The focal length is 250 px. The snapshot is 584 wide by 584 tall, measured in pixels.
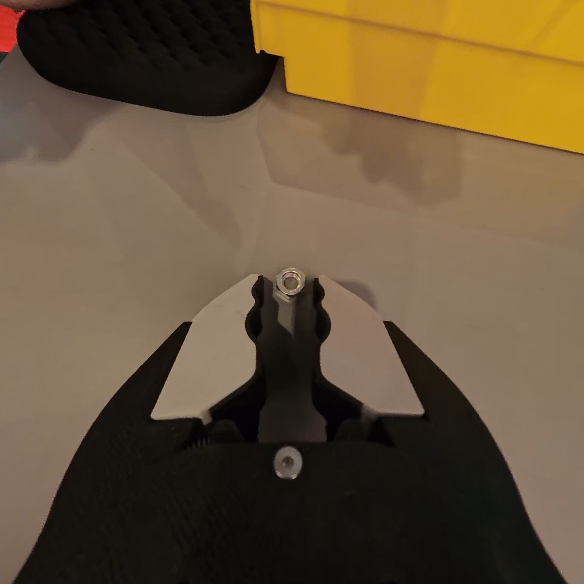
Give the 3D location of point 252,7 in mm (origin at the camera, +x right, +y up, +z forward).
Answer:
(-22, 159, 137)

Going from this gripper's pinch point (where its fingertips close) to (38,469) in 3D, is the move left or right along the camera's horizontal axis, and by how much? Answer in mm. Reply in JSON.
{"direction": "left", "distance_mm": 125}

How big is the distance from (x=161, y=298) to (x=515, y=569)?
0.16 m

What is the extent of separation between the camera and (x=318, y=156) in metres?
0.17

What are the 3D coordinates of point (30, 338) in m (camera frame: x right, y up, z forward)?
(-0.147, -0.026, 0.138)

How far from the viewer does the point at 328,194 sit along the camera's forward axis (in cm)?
16.6

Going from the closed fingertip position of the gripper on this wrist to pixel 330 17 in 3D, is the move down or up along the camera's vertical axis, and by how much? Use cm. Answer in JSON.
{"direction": "up", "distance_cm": 14.7}

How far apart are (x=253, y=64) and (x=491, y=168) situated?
0.18 metres

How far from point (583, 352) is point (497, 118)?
158mm

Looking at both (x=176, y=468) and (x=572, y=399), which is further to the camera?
(x=572, y=399)

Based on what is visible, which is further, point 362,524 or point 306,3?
point 306,3

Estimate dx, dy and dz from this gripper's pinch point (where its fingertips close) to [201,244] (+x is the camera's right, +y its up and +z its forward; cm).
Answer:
(-5.6, 2.4, 0.9)

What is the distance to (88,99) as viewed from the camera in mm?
179

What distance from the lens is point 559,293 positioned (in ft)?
0.50

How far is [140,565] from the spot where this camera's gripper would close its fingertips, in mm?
120

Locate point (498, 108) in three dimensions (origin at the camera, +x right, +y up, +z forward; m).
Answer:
(0.135, 0.120, 0.160)

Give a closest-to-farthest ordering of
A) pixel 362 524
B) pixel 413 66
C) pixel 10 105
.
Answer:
pixel 362 524
pixel 413 66
pixel 10 105

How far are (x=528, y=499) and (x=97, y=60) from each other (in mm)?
366

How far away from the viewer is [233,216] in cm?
16.0

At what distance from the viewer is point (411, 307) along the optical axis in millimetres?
148

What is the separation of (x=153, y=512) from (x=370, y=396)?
0.175 feet

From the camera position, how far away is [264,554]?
0.129 ft

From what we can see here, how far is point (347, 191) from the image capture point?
16.7 centimetres

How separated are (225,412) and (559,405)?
0.18 metres

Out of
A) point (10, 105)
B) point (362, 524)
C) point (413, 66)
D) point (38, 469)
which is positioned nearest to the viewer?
point (362, 524)

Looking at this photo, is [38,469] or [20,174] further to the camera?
[20,174]

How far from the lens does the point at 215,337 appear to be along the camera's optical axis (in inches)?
3.45
